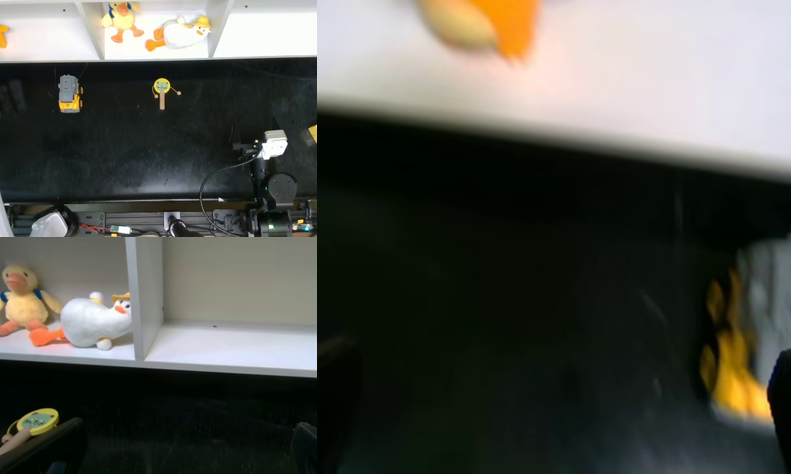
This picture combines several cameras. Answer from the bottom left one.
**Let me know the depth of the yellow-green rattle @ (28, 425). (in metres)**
0.292 m

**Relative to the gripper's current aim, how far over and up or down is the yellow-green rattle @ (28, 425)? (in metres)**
0.222 m left, 0.146 m down

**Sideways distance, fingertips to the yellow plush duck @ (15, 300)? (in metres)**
0.308 m left

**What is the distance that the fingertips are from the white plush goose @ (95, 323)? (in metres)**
0.264 m

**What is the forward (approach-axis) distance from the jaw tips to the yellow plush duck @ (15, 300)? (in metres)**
0.297 m

